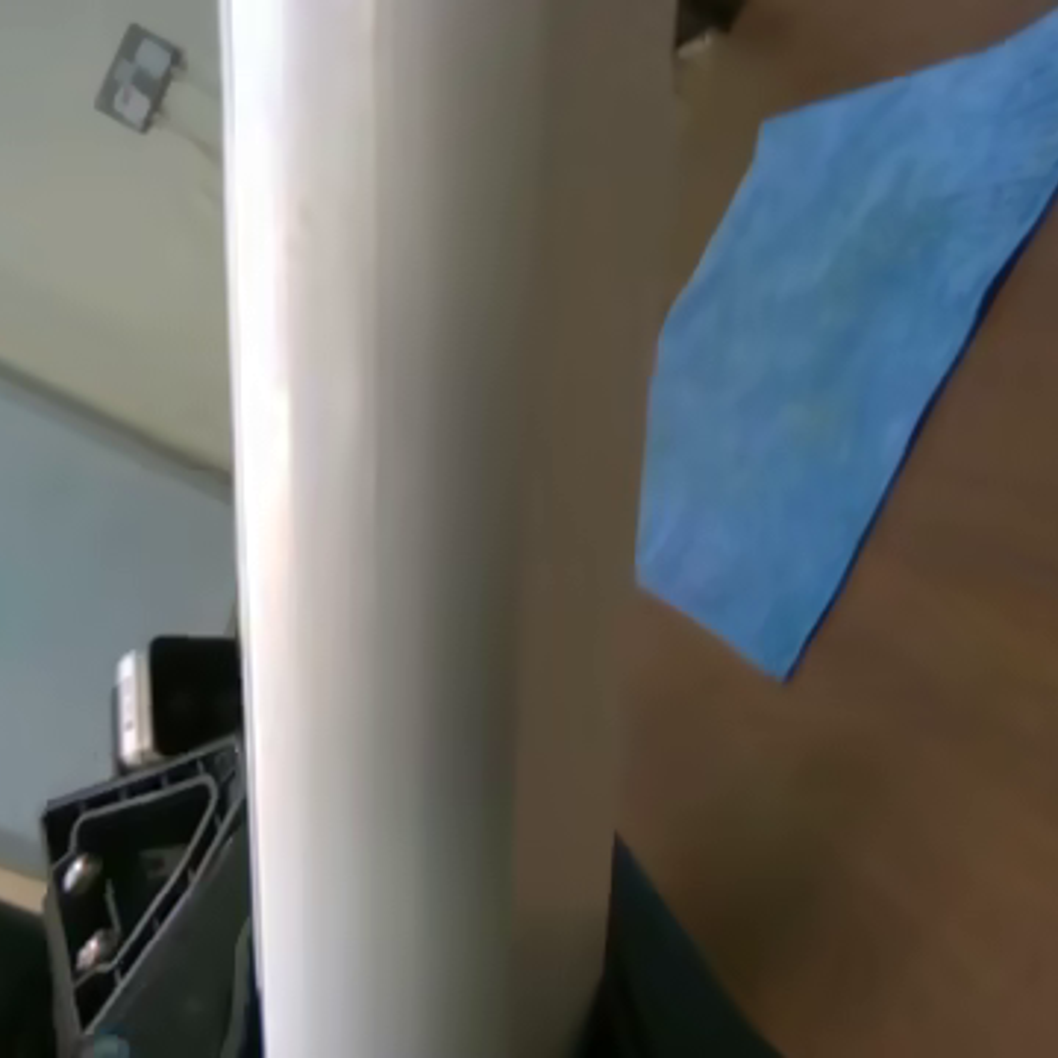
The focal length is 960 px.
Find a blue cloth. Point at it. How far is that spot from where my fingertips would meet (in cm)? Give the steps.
Where the fingertips would meet: pixel (420, 829), depth ≈ 9.9 cm
Blue cloth: pixel (865, 324), depth ≈ 45.3 cm
Forward = object depth - fingertip depth = 45.3 - 9.9 = 35.4 cm
Right of the fingertips ≈ 21.1 cm
Down from the fingertips ≈ -13.0 cm
Total distance = √(forward² + right² + down²) = √(35.4² + 21.1² + (-13.0)²) = 43.2 cm
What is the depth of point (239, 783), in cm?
22.5
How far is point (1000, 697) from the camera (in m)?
0.305
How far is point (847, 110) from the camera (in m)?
0.557
